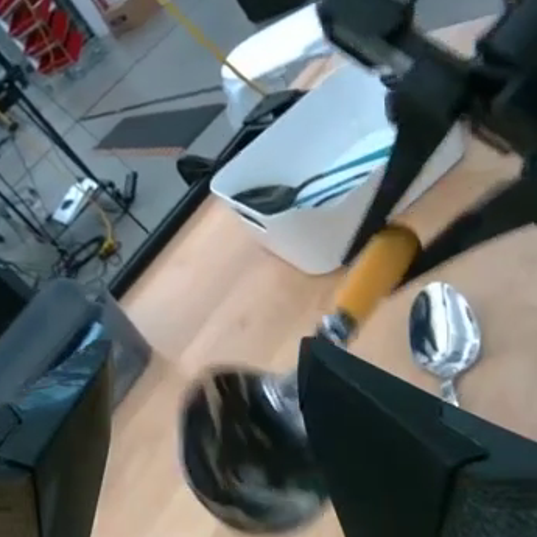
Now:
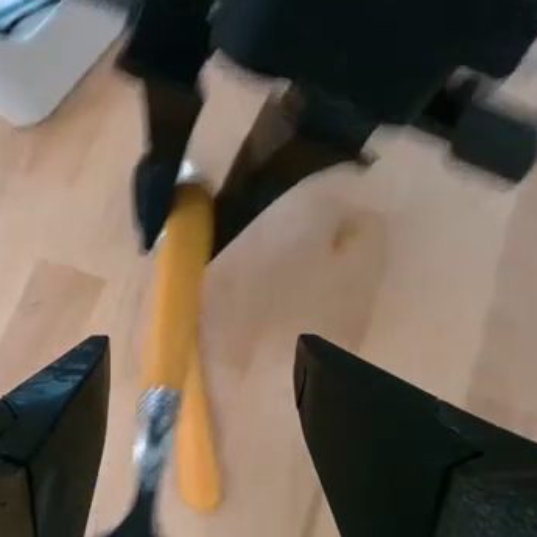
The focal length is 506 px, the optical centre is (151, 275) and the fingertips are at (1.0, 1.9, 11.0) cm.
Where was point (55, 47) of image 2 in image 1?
[348, 215]
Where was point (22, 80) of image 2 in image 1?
[319, 238]
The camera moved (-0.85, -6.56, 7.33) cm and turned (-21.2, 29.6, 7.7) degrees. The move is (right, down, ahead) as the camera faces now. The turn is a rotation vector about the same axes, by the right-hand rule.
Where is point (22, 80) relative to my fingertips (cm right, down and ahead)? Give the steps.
In image 1: (319, 238)
Lens distortion: small
With the camera's turn undone = (319, 238) rotated by (21.2, -29.6, -7.7) degrees = (31, 29)
Parallax in y = 29 - 80 = -51 px
Pixels from centre = 29 - 275 = -246 px
Depth = (focal length · move down - pixels from centre · move ahead) / parallax = (506 · (-6.56) - (-246) · 7.33) / (-51) = (-3319.36 - (-1803.18)) / (-51) = -1516.18 / (-51) = 29.7 cm
Right of the camera ≈ -7.7 cm
Down from the camera ≈ -11.6 cm
Offset = (right, down, depth) - fingertips = (-7.7, -11.6, 29.7) - (1.0, 1.9, 11.0) = (-8.7, -13.5, 18.7) cm
Between the fingers? no
